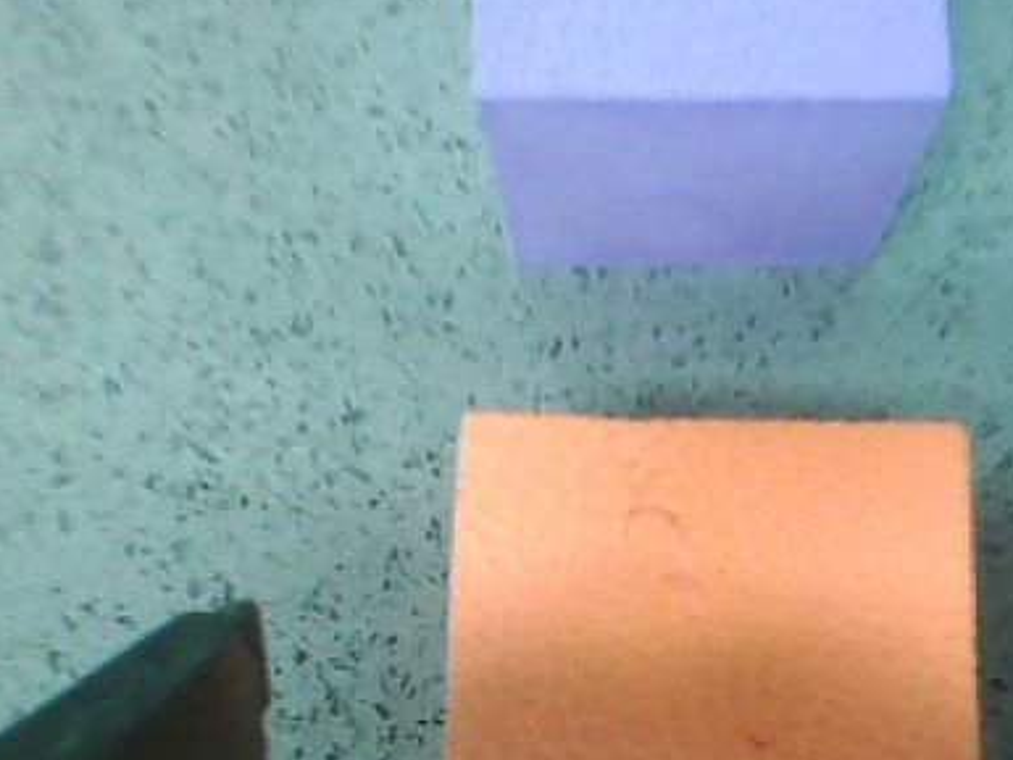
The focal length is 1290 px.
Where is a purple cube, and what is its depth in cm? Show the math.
Position in the image: (711, 32)
Edges: (474, 40), (945, 40)
Apparent size = 945 - 474 = 471 px
True size: about 5.8 cm
Distance = focal length * true size / apparent size = 1290 * 5.8 / 471 = 15.9 cm
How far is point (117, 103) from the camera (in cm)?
22.2
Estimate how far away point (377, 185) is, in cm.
21.9
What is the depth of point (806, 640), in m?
0.14
